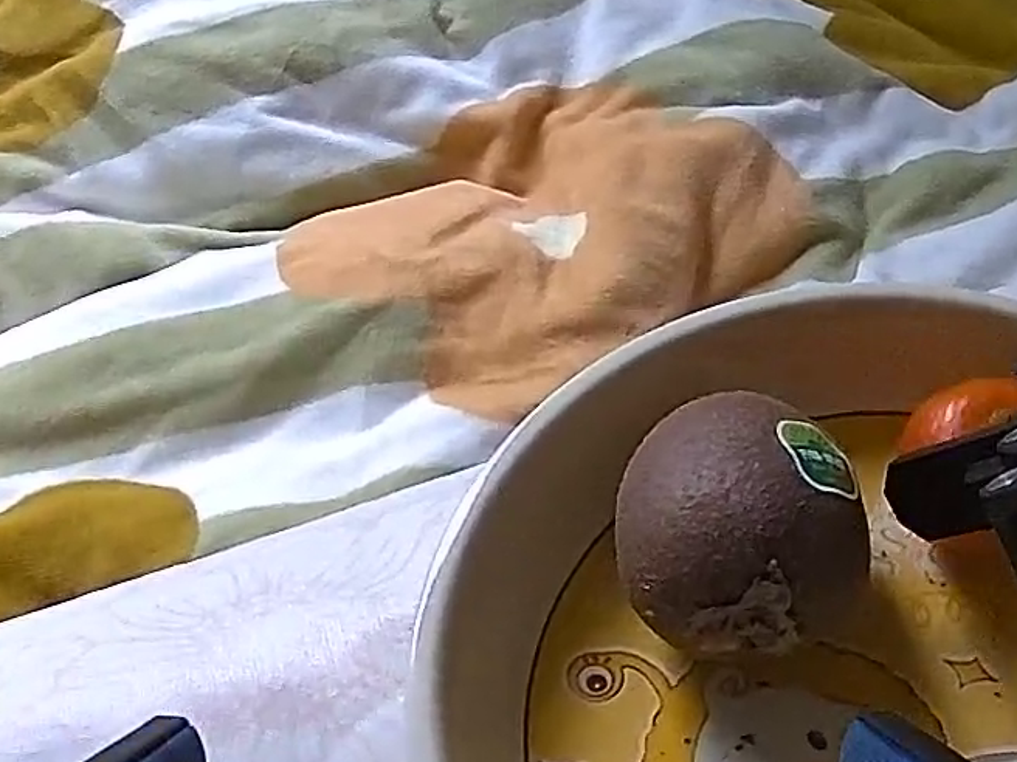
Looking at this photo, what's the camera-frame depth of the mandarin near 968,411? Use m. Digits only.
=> 0.223
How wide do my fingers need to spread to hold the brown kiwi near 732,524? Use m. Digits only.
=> 0.049
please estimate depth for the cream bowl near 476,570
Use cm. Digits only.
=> 22.5
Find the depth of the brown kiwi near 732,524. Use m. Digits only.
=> 0.210
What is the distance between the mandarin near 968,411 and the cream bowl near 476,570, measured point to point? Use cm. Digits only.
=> 10.4
